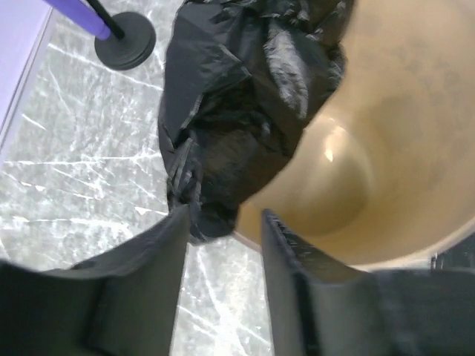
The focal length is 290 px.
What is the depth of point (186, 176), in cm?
18.2
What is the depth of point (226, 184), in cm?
19.2
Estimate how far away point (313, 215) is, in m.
0.415
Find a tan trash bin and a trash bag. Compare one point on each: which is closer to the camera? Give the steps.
Tan trash bin: pixel (375, 188), depth ≈ 40.8 cm
Trash bag: pixel (254, 66), depth ≈ 18.9 cm
Depths: 18.9 < 40.8
Closer to the camera: trash bag
